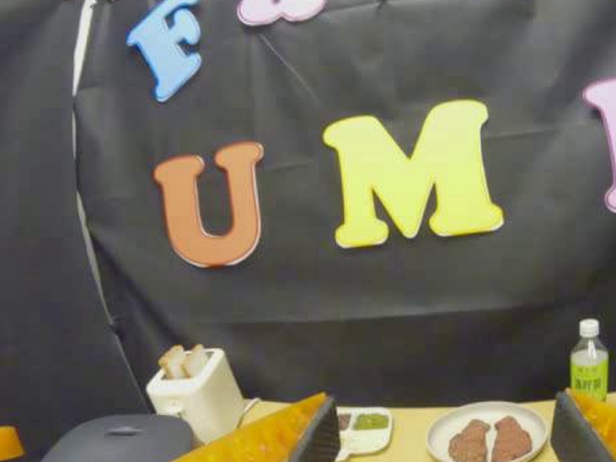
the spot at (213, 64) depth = 0.969 m
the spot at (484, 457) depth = 0.538 m
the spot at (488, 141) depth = 0.785 m
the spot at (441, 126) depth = 0.822 m
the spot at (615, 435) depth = 0.086 m
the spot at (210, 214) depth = 1.011 m
